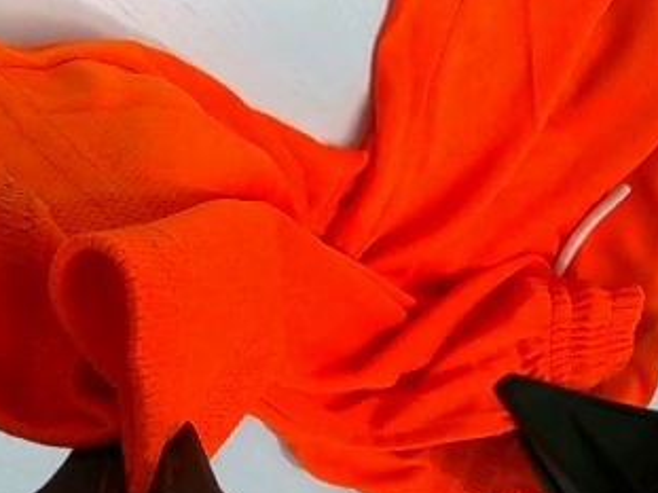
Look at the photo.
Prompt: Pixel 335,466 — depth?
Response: approx. 43.7 centimetres

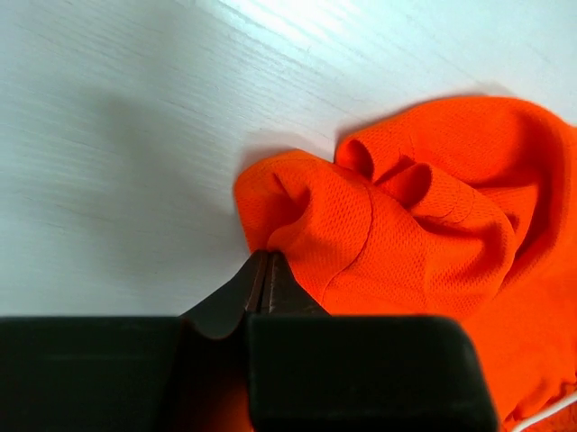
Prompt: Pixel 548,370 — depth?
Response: approx. 26.6 centimetres

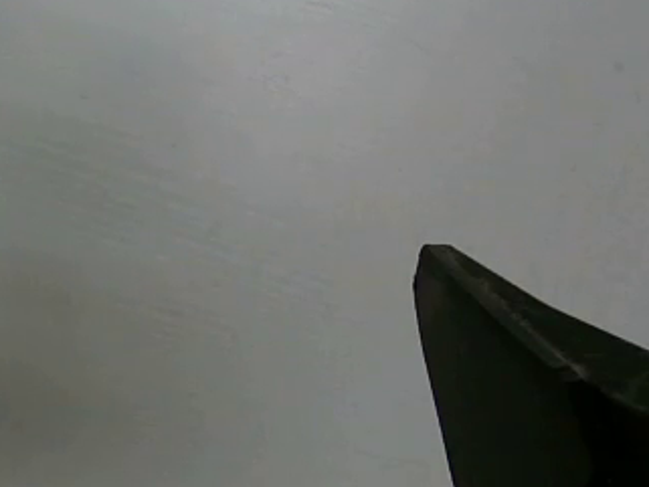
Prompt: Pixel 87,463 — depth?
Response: approx. 36.7 centimetres

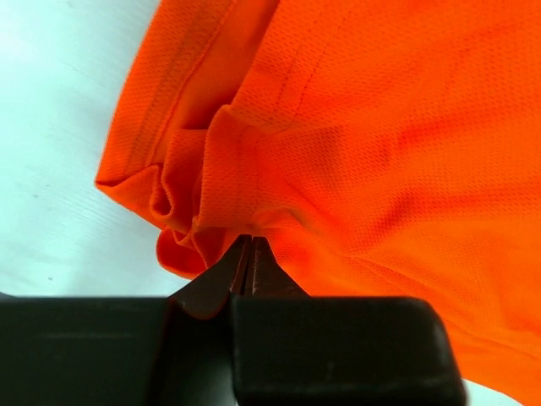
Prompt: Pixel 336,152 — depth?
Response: approx. 12.4 centimetres

